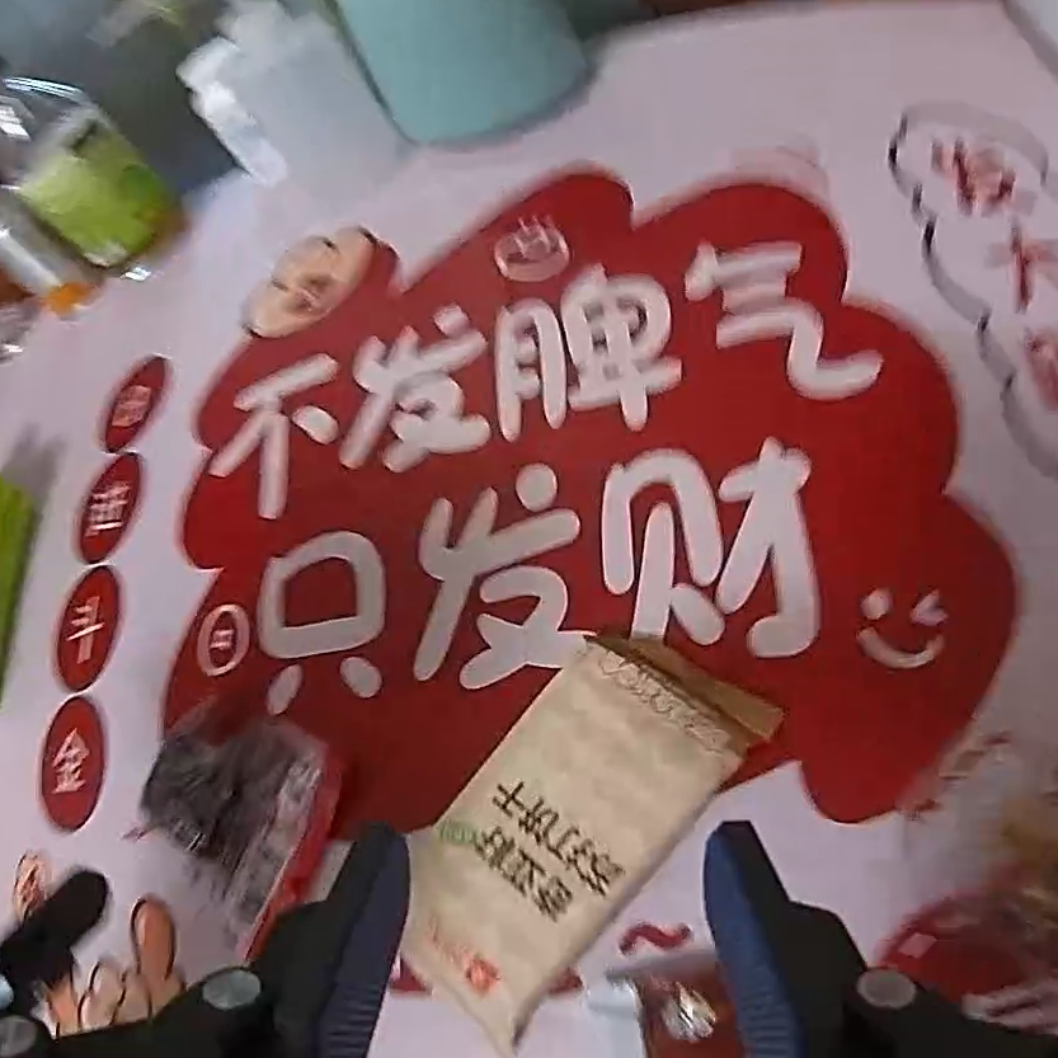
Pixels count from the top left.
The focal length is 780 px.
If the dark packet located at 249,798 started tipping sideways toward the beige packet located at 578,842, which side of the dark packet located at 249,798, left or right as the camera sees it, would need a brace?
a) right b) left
a

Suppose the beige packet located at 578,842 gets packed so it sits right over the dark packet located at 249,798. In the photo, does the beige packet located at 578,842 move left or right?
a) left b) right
a

